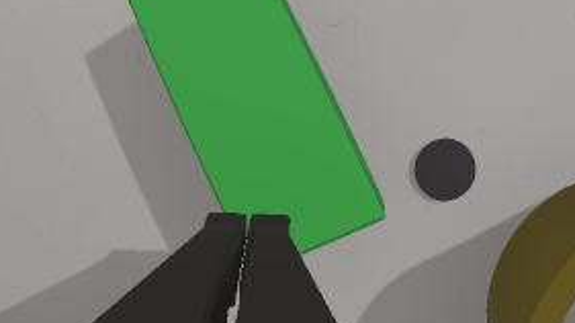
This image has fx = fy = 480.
Report the depth value at the coin at [445, 168]. Measure in mm. Answer in a sentence.
Answer:
The depth is 167 millimeters.
Distance between the coin at [445, 168] and the block at [254, 93] please
Measure in mm. Tell me briefly.
Answer:
74 millimeters
I'd like to know how much farther the spot at pixel [365, 281] is than the block at [254, 93] from where the camera is. Measure in mm. Answer in a sentence.
Answer:
Depth difference is 33 millimeters.
How far away does the spot at pixel [377, 309] sit from the point where this was shot, in mm? Answer in a sentence.
Answer:
The camera is 178 millimeters from the spot at pixel [377, 309].
Estimate how far from the lens the spot at pixel [551, 115] is. Measure in mm. Answer in a sentence.
Answer:
It's roughly 159 millimeters from the lens.
What distance separates the spot at pixel [19, 309] from the camera, in mm? Tell me briefly.
Answer:
Roughly 212 millimeters from the viewpoint.
How far off is the spot at pixel [283, 84] from whoever took this picture, in mm? Tell me briefly.
Answer:
143 millimeters or so.
What depth would a depth sensor at the camera report for the spot at pixel [332, 109], in mm? Answer in a sentence.
Answer:
I'd estimate 143 millimeters.
